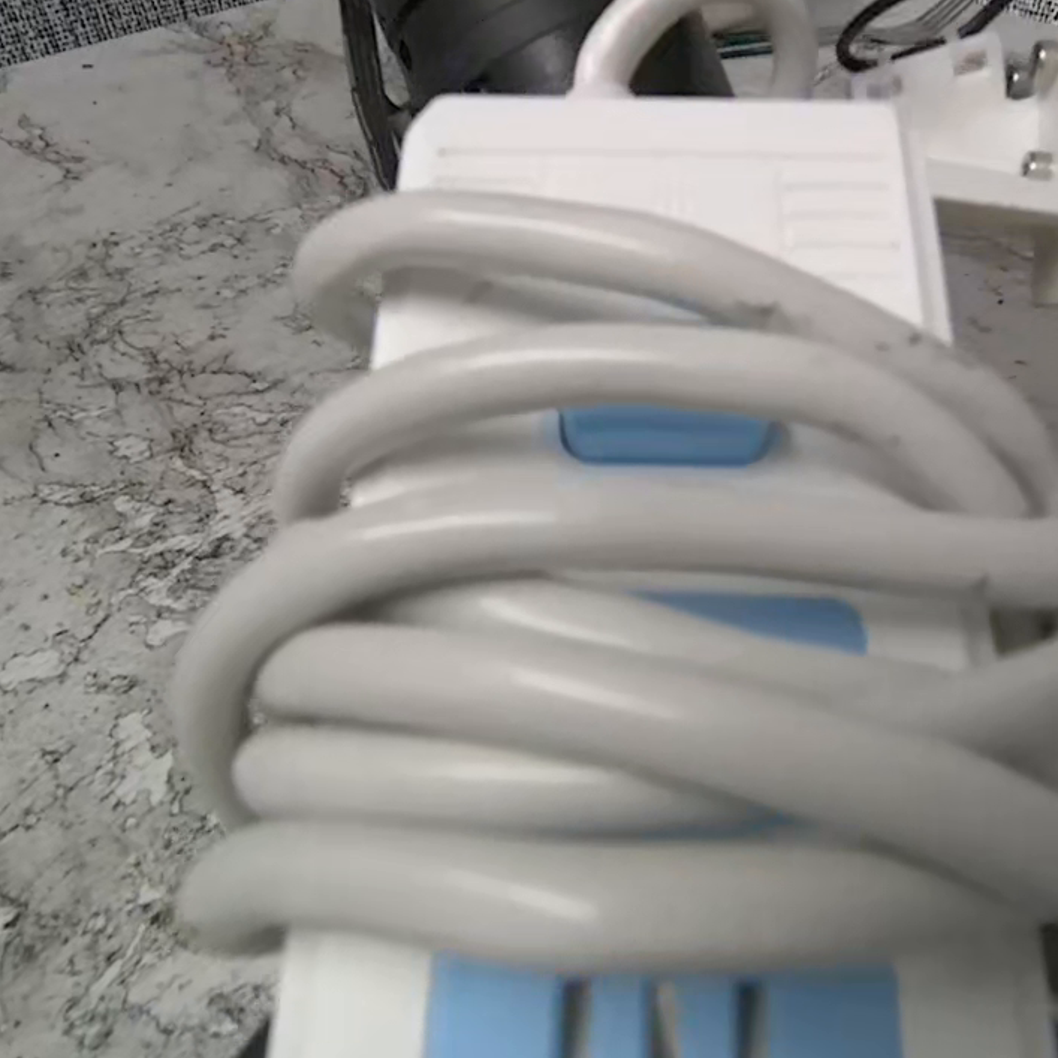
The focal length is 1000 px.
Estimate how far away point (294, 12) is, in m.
0.66
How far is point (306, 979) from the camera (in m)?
0.07
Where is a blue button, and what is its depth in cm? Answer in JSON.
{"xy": [614, 436], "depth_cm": 7.9}
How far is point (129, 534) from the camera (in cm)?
29.5
